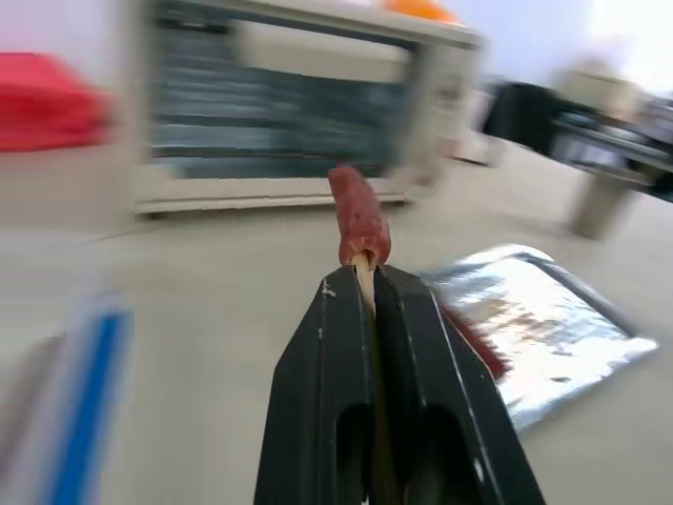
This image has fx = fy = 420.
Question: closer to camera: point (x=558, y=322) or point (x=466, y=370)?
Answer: point (x=466, y=370)

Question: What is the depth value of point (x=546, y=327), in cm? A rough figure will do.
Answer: 34 centimetres

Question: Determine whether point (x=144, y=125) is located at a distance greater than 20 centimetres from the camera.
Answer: yes

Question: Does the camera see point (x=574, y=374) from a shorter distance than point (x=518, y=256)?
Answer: yes

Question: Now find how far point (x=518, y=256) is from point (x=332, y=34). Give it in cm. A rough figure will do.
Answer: 29 centimetres

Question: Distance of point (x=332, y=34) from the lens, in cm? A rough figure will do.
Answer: 33 centimetres

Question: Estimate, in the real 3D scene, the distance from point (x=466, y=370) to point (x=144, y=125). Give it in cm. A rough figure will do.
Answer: 34 centimetres

